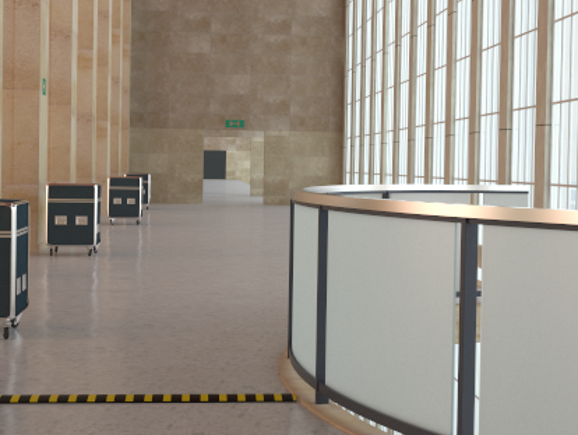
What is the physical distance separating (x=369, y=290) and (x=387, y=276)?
0.33 metres

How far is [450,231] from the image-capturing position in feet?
27.0

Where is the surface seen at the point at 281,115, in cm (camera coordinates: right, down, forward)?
(-36, -510, 6188)

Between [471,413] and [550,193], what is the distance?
1778 cm

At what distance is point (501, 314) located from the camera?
307 inches

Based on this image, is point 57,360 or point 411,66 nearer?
point 57,360

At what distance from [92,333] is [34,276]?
746 cm

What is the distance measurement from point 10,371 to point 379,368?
4.38 meters

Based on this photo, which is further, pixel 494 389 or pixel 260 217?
pixel 260 217

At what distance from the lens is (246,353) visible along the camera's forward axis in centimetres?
1323

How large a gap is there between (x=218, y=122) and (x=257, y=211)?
10.4m

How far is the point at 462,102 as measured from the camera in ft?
112

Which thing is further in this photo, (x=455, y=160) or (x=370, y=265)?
(x=455, y=160)

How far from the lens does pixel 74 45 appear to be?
3458 cm

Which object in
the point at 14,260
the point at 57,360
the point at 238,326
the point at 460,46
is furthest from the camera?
the point at 460,46

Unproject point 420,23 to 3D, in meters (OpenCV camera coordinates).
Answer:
(4.39, -6.45, 40.79)

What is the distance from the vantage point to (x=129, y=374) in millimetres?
11852

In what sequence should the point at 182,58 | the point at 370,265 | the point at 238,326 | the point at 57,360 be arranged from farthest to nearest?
the point at 182,58 → the point at 238,326 → the point at 57,360 → the point at 370,265

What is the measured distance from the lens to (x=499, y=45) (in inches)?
1175

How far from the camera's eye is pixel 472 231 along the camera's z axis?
8043mm

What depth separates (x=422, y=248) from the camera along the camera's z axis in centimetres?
852

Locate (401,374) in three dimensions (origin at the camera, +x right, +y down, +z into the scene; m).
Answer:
(0.80, 1.11, 8.78)

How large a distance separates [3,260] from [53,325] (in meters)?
1.61
